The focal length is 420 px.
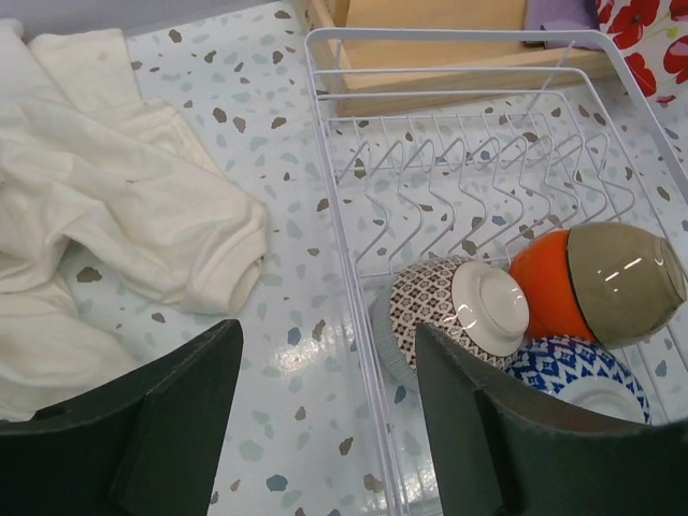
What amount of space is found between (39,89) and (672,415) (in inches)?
26.47

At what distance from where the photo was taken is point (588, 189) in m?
0.483

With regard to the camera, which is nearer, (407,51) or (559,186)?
(559,186)

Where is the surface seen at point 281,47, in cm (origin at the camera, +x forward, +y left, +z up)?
(48.4, 8.1, 24.8)

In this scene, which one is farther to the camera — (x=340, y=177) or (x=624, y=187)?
(x=624, y=187)

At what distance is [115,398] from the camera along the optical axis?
0.261 ft

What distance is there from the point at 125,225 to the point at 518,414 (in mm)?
365

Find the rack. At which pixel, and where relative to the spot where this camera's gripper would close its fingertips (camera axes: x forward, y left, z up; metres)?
(452, 38), offset (0.235, -0.101, 0.230)

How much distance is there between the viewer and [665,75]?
432 mm

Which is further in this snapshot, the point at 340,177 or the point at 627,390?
the point at 340,177

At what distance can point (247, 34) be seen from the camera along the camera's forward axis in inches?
19.02

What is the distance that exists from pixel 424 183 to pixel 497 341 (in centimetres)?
21.1

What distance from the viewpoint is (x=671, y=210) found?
492 millimetres

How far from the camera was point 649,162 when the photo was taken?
1.690ft

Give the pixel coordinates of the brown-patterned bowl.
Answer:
(462, 312)

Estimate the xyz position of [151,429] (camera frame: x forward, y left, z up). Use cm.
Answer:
(7.9, 3.8, -3.2)

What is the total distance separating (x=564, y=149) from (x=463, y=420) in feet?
1.646

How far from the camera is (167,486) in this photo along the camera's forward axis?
8.6cm

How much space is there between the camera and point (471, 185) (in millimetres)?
457
